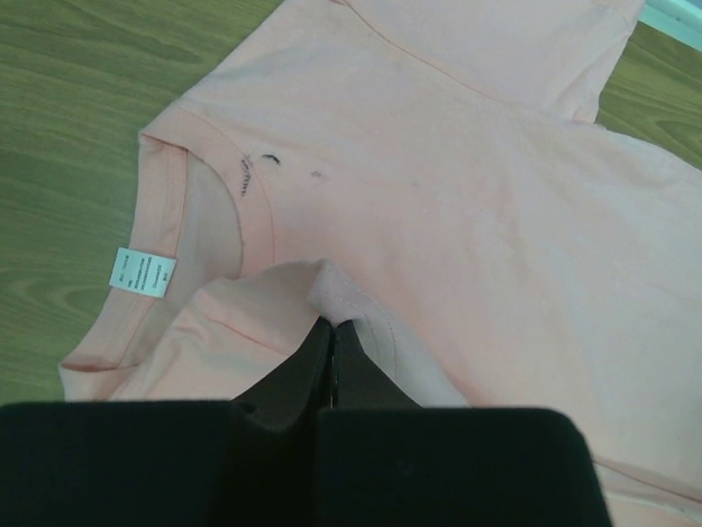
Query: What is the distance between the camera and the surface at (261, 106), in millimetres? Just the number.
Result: 284
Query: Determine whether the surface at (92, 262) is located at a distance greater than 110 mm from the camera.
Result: Yes
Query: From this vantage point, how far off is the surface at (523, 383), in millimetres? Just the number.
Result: 332
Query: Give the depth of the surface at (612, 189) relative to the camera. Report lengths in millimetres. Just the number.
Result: 338
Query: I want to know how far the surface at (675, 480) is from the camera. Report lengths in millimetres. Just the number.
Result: 368
